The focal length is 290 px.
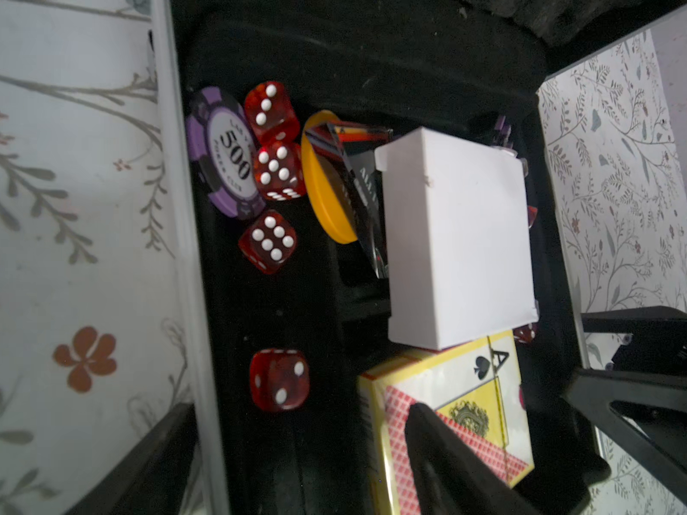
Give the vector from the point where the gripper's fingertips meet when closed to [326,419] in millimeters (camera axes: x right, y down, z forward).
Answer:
(5, 8, 15)

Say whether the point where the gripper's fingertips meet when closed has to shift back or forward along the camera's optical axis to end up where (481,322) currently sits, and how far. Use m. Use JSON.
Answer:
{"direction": "forward", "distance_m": 0.023}

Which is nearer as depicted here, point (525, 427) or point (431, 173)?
point (431, 173)

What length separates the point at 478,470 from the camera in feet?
0.227

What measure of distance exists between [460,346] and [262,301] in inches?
3.46

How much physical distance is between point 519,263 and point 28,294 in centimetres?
18.1

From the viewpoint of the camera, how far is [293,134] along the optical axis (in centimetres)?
10.8

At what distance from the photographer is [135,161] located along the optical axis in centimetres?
9.5

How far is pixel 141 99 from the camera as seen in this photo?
0.323 feet

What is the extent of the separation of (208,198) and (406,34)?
102 millimetres

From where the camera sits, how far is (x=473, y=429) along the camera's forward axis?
131mm

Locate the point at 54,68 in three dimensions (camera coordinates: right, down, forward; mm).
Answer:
(-97, -60, 85)

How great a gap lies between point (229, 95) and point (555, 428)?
222mm

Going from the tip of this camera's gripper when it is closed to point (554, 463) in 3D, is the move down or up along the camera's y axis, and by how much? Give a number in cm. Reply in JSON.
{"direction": "down", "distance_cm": 5.2}

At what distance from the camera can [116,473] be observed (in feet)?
0.196

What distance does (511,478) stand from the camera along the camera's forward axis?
0.470 feet

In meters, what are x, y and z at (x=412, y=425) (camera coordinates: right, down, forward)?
(0.022, 0.051, 0.098)

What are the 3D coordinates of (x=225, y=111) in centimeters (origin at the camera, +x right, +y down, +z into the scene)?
(-4.1, -4.8, 9.5)

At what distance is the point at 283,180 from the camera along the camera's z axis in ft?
0.340

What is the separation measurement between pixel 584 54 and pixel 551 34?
0.028 m

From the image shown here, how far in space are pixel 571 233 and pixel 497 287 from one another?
0.196 meters

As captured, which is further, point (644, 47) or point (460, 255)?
point (644, 47)

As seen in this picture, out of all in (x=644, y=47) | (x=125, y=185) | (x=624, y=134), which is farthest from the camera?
(x=644, y=47)

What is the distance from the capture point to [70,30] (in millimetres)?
88

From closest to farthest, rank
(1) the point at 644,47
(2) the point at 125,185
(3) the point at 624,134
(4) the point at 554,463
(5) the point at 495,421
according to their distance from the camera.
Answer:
(2) the point at 125,185 → (5) the point at 495,421 → (4) the point at 554,463 → (3) the point at 624,134 → (1) the point at 644,47

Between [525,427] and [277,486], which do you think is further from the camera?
[525,427]

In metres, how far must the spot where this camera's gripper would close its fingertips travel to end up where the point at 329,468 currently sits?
0.029
